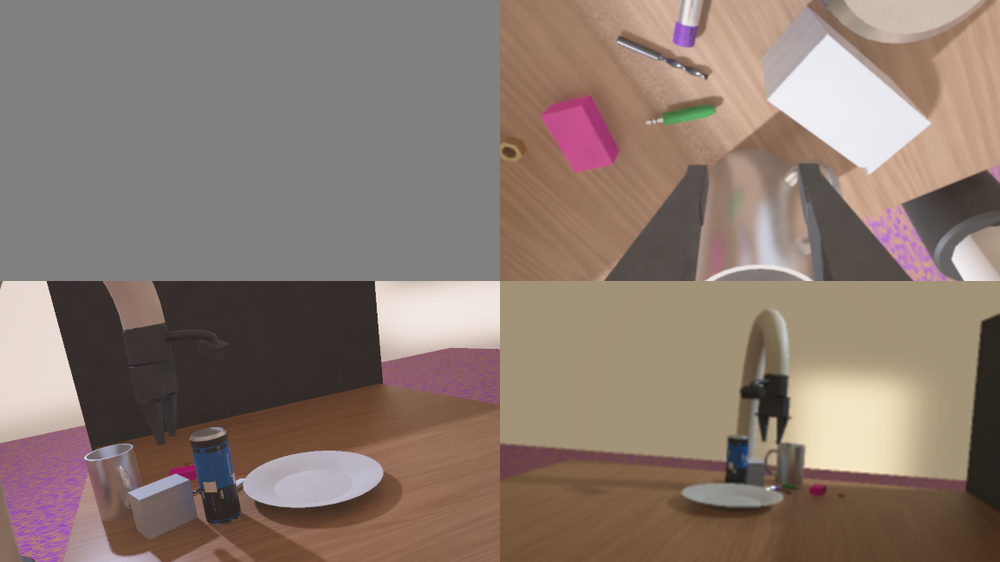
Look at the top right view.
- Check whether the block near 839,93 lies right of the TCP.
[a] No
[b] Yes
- [b]
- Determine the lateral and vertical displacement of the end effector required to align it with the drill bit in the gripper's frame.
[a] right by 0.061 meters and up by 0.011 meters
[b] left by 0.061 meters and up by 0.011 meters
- [b]
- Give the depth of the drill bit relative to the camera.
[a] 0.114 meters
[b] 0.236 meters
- [b]
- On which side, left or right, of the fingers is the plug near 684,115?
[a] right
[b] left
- [b]
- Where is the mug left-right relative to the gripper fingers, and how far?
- Right by 0.003 meters.
